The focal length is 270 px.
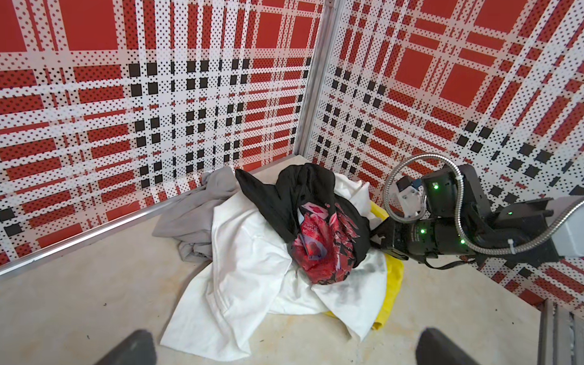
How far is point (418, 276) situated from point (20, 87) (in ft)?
2.519

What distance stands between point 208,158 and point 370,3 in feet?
1.789

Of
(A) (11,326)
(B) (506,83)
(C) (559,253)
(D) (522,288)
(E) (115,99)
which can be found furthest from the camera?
(D) (522,288)

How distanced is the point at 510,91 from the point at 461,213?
13.27 inches

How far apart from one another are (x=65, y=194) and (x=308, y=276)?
46.6cm

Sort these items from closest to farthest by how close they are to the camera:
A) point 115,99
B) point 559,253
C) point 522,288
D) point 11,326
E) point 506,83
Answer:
point 559,253, point 11,326, point 115,99, point 506,83, point 522,288

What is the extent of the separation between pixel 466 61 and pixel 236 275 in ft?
2.041

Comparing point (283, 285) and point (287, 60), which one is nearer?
point (283, 285)

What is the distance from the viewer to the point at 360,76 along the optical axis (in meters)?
0.764

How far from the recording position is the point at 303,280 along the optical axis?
47.7cm

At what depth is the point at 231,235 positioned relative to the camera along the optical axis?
18.89 inches

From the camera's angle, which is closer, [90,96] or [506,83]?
[90,96]

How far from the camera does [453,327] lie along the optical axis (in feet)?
1.715

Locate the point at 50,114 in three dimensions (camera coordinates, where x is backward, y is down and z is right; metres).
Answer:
(-0.414, -0.098, -0.375)

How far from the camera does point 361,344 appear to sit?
1.495 ft

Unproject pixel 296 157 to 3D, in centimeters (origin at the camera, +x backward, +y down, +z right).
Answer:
(-92.1, -7.7, 1.5)

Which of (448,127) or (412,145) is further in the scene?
(412,145)

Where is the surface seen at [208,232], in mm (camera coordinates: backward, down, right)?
(-511, 90, -158)

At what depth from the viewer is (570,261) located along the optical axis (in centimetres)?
58.3

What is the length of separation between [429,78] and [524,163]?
260 mm

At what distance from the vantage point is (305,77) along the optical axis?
0.830 meters

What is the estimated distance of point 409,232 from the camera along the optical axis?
0.461m

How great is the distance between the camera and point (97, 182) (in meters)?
0.525
